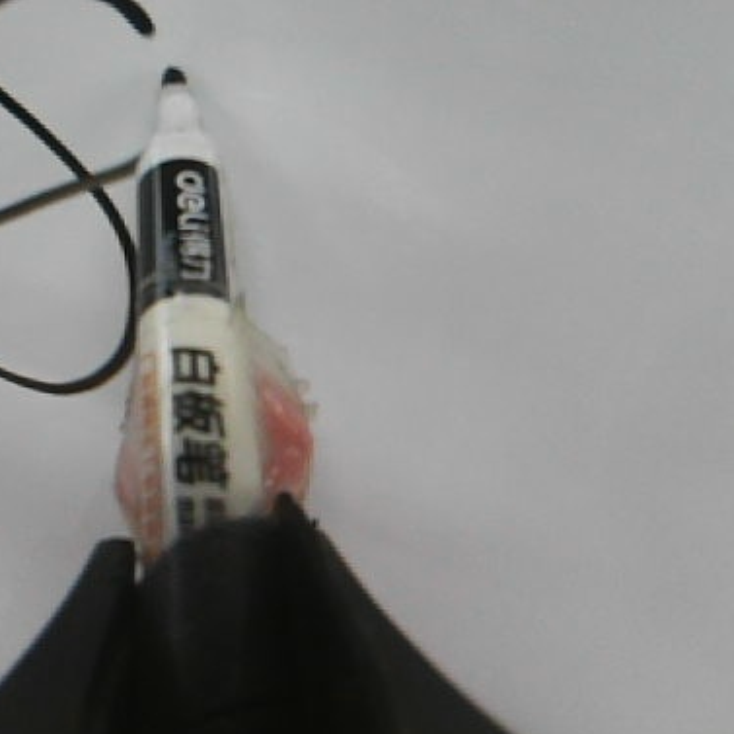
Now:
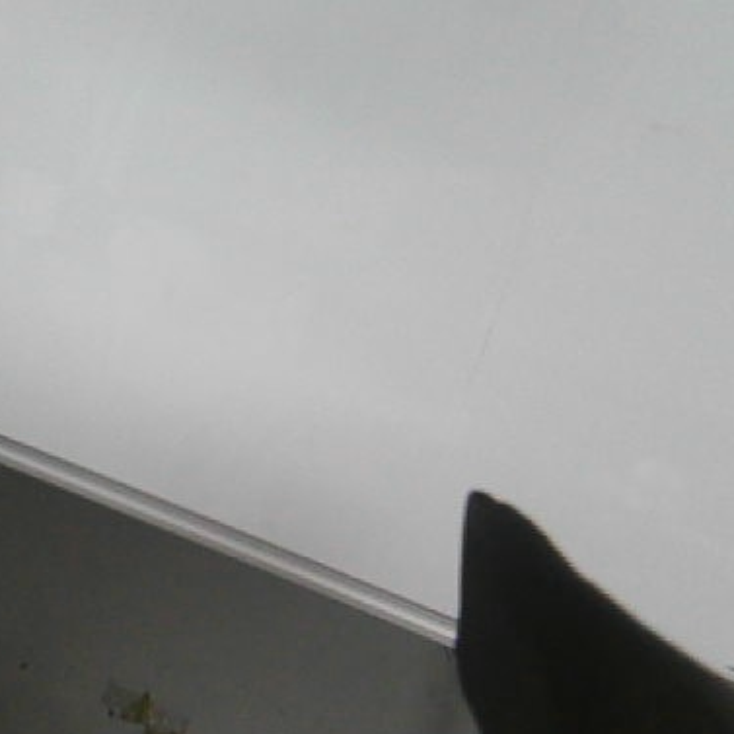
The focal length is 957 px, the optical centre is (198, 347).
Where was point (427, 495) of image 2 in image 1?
out of view
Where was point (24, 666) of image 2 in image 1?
out of view
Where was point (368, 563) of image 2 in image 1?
out of view
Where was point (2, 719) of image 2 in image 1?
out of view
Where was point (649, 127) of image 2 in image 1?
out of view
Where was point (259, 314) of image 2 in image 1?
out of view
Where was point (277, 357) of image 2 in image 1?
out of view
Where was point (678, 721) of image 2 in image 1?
on the gripper
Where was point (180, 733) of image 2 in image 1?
out of view
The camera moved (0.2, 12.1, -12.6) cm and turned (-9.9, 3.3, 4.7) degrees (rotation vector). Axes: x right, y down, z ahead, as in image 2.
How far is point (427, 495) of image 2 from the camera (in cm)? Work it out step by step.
In image 1: out of view, so can't triangulate
Depth by eye: about 41.8 cm
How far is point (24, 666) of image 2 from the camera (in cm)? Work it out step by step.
In image 1: out of view, so can't triangulate
Depth by eye: about 111.7 cm
